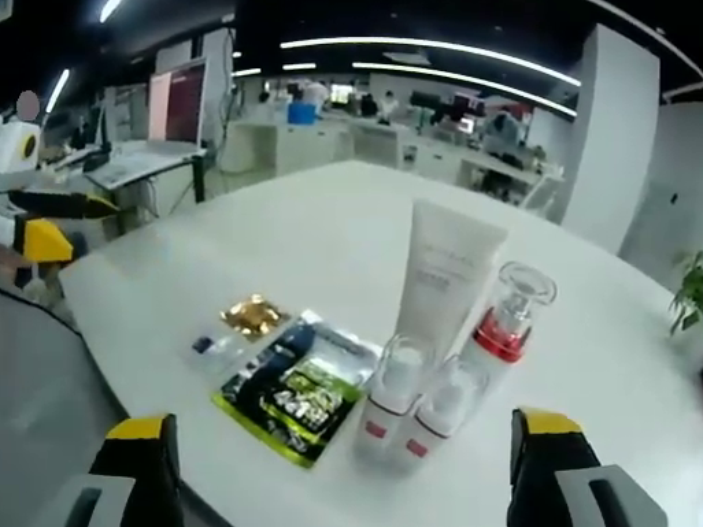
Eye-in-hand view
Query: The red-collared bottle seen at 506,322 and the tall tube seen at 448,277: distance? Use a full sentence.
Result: The tall tube seen at 448,277 lies at a distance from the red-collared bottle seen at 506,322 of about 4.7 centimetres.
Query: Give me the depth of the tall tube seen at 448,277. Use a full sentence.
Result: Seen from the camera, the tall tube seen at 448,277 lies at a depth of 17.5 centimetres.
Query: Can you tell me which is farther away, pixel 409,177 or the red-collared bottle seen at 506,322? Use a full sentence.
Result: Between pixel 409,177 and the red-collared bottle seen at 506,322, the object deeper in the scene is pixel 409,177.
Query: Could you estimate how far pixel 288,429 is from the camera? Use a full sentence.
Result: From where the picture was taken, pixel 288,429 is about 21.4 centimetres away.
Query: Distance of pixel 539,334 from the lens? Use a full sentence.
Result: Looking through the camera, pixel 539,334 is about 36.0 centimetres away.
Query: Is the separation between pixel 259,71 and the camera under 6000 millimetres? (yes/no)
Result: Yes
